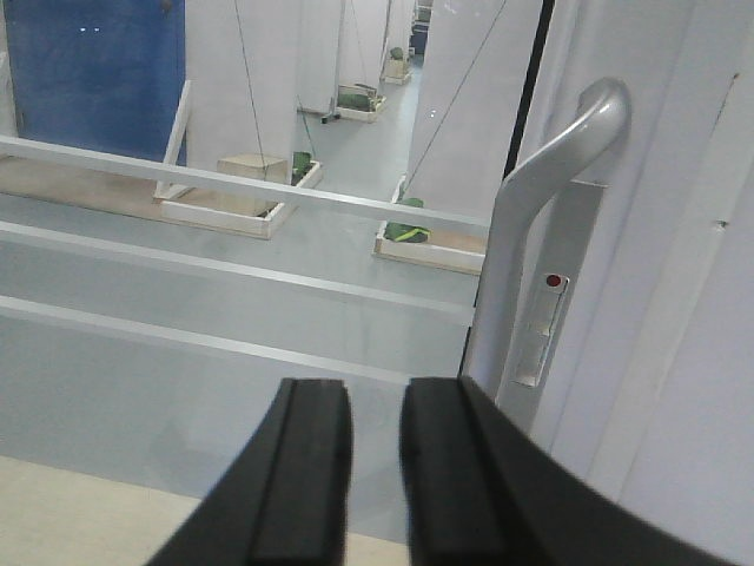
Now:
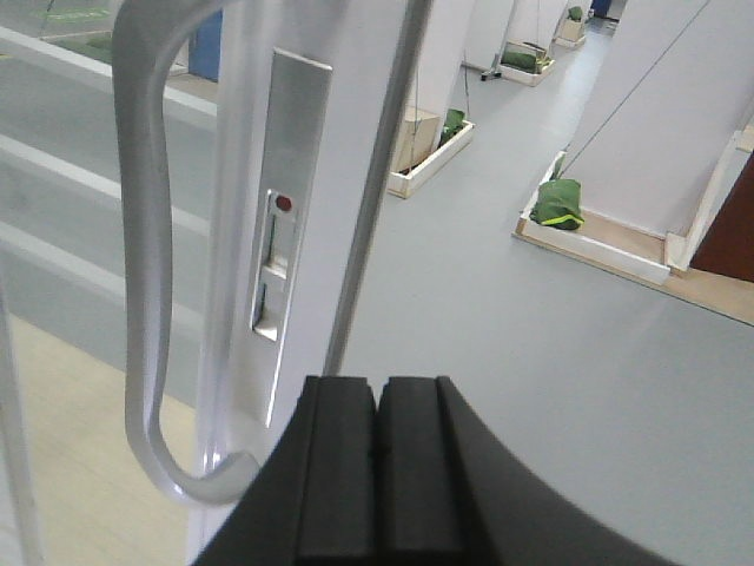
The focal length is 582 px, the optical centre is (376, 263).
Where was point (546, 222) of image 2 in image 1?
[398, 238]
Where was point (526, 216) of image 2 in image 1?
[381, 236]
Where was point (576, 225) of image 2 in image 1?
[425, 237]
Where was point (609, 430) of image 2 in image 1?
hidden
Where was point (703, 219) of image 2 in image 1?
hidden
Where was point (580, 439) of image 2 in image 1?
hidden
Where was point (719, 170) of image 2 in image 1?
hidden
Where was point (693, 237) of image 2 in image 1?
hidden
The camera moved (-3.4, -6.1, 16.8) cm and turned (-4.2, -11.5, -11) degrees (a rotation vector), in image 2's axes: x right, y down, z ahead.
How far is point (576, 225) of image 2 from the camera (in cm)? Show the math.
In image 1: (425, 237)
Lens distortion: small
With the camera's turn undone = (425, 237) rotated by (4.2, 11.5, 11) degrees = (555, 214)
Disparity in x = 555 − 576 = -21 px
Pixels from centre = 555 − 376 = 179 px
Depth = (focal length × move right − pixels from centre × move ahead) ÷ disparity = (582 × (-3.4) − 179 × 16.8) ÷ (-21) = (-1978.8 − 3007.2) ÷ (-21) = -4986 ÷ (-21) = 237.4 cm
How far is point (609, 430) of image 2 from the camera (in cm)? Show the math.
In image 1: hidden, so can't triangulate
Estimated depth ≈ 156.2 cm
